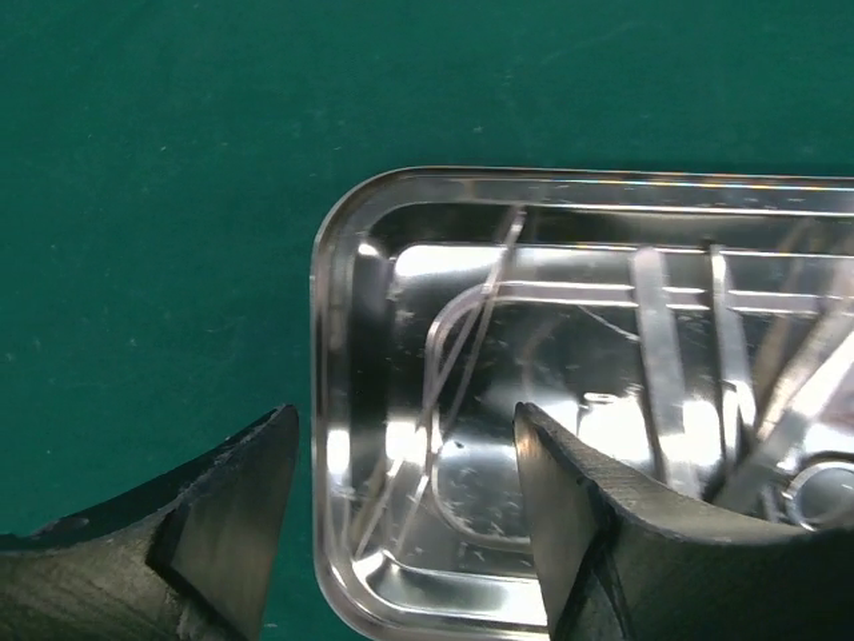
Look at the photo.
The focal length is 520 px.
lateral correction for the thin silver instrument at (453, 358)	right
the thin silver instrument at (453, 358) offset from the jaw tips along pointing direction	1 in
